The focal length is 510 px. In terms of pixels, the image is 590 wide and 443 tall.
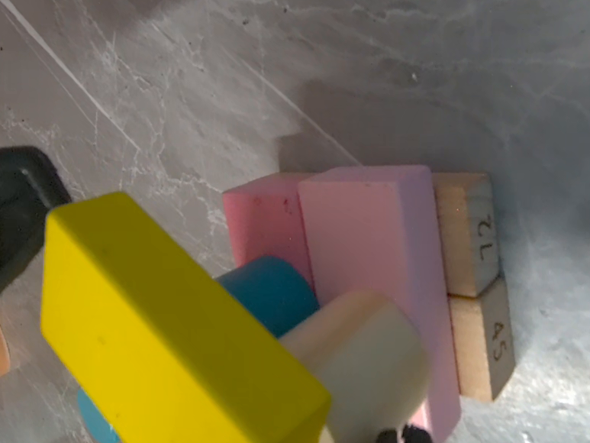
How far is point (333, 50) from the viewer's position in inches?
5.57

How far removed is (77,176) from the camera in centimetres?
27.6

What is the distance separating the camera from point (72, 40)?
0.244 metres

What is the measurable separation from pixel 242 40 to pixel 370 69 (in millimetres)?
51

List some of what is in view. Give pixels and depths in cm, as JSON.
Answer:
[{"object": "tilted yellow bar", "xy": [178, 368], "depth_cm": 8.8}, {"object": "pale cylinder", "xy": [361, 353], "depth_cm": 10.1}, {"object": "blue cylinder", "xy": [269, 289], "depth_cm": 12.7}]

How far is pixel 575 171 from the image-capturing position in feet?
0.337

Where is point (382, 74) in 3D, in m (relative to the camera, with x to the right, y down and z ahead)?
(0.023, -0.037, 0.132)

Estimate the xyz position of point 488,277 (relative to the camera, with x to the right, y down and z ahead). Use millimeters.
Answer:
(46, 13, 118)

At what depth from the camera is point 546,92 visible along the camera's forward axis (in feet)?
0.336

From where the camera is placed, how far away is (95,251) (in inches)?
3.98

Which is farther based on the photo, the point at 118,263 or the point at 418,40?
the point at 418,40

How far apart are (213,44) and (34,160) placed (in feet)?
0.273

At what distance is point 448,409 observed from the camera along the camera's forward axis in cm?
12.0

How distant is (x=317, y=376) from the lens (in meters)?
0.095

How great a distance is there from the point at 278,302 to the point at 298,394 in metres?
0.042

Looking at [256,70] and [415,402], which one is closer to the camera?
[415,402]

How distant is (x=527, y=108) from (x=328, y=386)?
0.227 ft

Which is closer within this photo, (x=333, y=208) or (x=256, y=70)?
(x=333, y=208)
